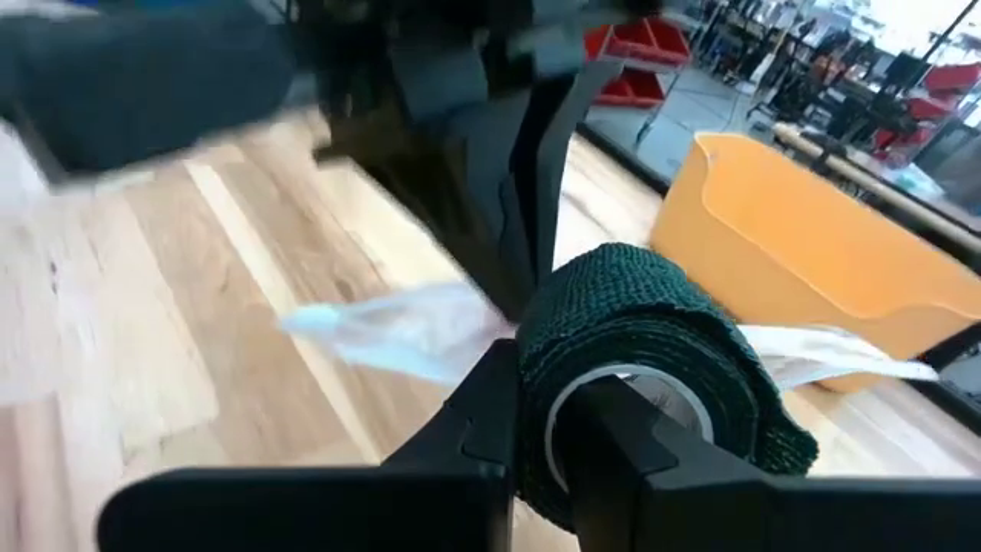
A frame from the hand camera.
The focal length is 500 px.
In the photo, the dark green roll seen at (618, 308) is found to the right of the gripper.
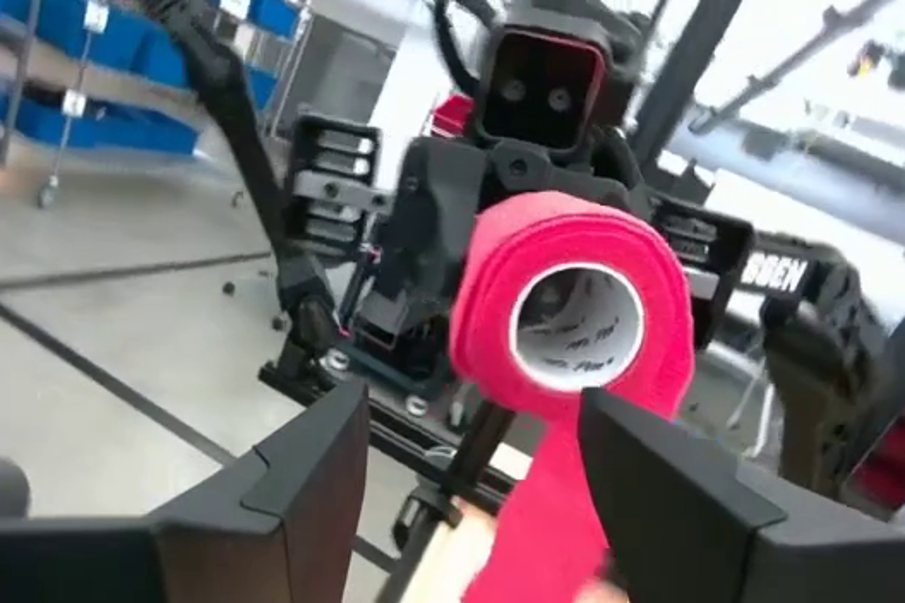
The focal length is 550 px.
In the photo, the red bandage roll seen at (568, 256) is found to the right of the gripper.
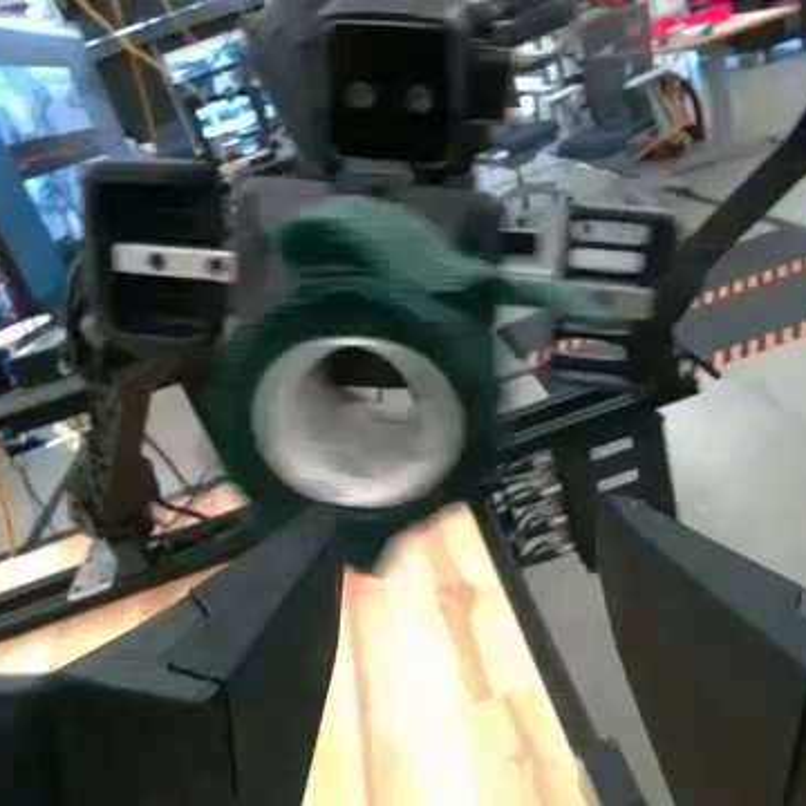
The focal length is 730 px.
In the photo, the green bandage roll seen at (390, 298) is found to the left of the gripper.
